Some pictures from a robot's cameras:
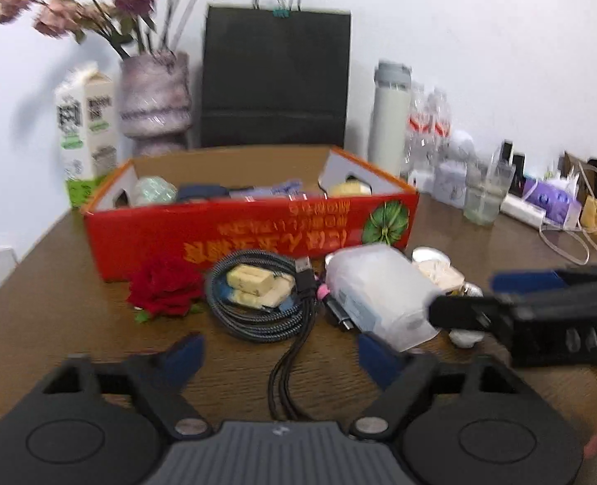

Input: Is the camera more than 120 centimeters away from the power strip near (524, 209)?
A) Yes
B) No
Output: B) No
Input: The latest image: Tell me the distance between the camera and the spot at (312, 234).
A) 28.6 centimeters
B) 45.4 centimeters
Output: A) 28.6 centimeters
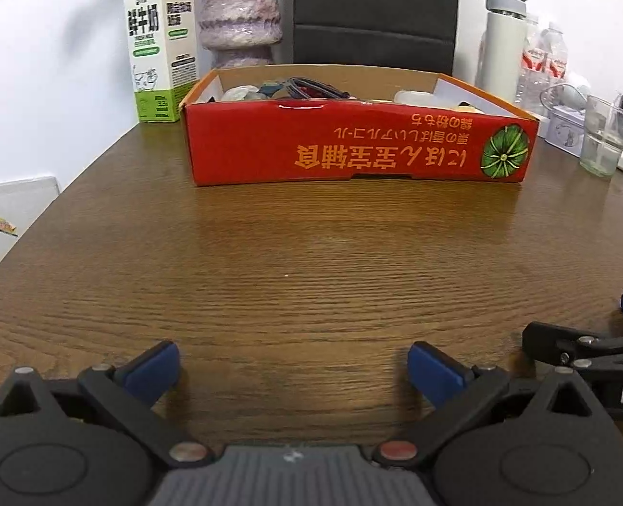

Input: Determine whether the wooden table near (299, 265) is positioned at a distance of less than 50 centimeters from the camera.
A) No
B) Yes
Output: B) Yes
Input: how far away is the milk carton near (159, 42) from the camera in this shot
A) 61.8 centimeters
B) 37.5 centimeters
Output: B) 37.5 centimeters
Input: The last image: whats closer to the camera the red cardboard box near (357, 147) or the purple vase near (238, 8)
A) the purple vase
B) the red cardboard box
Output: B) the red cardboard box
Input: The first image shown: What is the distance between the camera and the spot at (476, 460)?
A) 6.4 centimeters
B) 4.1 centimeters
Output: B) 4.1 centimeters
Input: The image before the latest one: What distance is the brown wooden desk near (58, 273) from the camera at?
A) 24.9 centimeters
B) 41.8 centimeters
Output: A) 24.9 centimeters
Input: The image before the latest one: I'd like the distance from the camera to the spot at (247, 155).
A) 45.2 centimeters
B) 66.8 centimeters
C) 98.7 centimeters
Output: A) 45.2 centimeters
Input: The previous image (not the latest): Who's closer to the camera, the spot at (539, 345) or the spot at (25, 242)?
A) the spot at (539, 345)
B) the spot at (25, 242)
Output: A) the spot at (539, 345)
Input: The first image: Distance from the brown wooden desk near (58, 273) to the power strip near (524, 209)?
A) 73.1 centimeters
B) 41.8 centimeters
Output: A) 73.1 centimeters
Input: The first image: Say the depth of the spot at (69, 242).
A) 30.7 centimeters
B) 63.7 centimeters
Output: A) 30.7 centimeters
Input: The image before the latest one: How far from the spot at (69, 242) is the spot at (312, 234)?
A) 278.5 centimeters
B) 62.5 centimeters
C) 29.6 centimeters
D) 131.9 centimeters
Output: C) 29.6 centimeters
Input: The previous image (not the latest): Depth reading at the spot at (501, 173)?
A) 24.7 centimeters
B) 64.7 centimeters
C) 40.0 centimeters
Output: C) 40.0 centimeters
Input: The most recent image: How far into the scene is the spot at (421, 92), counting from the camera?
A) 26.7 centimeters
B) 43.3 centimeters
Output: B) 43.3 centimeters
